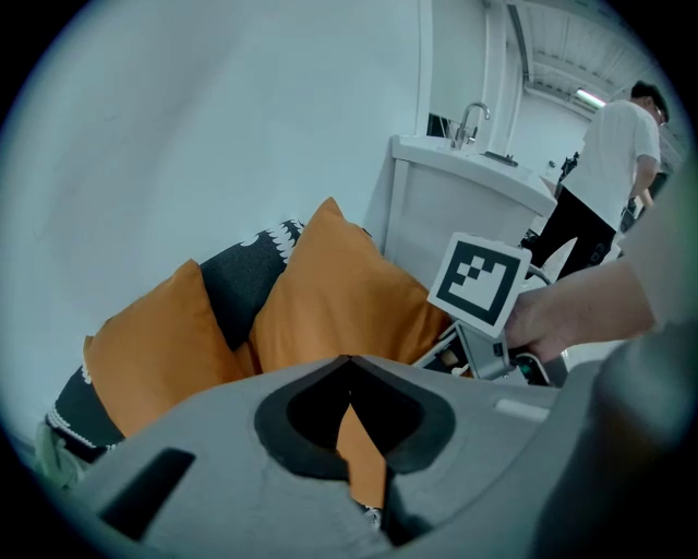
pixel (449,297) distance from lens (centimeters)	11.7
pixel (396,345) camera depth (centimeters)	16.2
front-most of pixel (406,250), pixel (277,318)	pixel (277,318)
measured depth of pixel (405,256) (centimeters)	74.3
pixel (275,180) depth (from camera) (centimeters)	32.5
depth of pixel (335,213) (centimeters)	26.8
